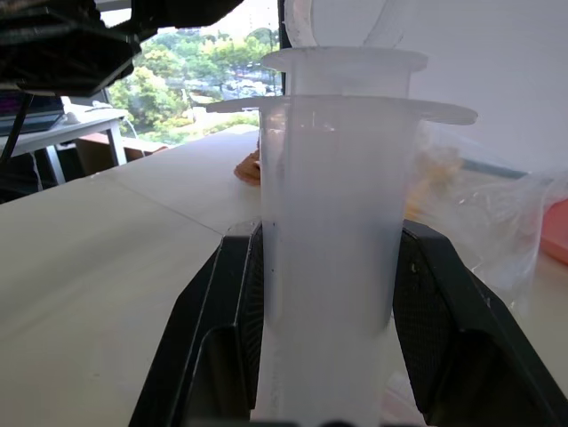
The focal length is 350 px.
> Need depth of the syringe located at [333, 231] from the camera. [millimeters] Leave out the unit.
80
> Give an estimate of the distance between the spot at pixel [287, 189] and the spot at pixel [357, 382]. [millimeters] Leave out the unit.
53
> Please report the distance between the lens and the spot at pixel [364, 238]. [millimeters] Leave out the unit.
80
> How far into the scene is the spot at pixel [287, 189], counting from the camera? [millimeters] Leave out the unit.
82
